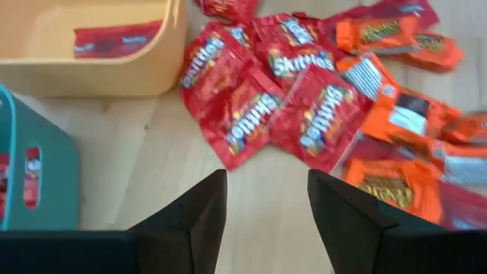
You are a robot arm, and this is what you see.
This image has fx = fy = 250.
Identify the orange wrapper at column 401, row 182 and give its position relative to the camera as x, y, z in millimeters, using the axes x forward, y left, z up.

(195, -124, -34)

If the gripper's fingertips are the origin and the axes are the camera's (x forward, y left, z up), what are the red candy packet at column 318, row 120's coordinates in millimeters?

(100, -52, 35)

